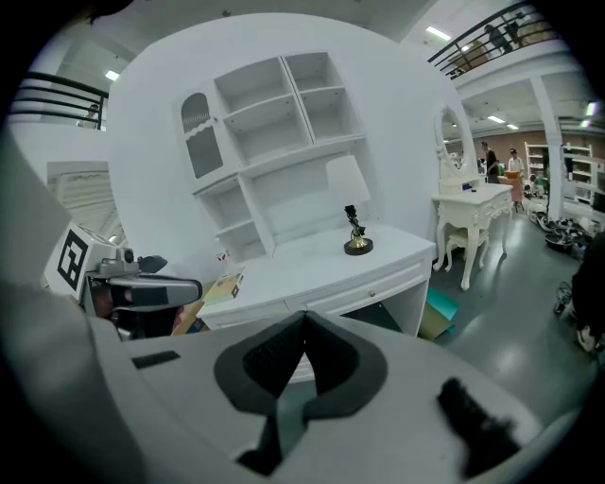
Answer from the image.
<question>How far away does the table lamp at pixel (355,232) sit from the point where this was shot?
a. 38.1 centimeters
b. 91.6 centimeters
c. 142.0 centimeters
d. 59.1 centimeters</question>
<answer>d</answer>
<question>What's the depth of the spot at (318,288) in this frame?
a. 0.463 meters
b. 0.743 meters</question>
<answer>a</answer>
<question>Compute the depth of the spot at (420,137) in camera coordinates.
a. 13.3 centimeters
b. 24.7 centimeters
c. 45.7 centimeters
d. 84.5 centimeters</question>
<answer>d</answer>
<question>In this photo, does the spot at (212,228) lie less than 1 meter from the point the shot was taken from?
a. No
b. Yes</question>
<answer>b</answer>
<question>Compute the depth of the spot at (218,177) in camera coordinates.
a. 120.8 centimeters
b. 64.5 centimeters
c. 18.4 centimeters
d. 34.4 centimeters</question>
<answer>b</answer>
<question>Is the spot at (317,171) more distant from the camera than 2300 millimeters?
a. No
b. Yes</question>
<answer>a</answer>
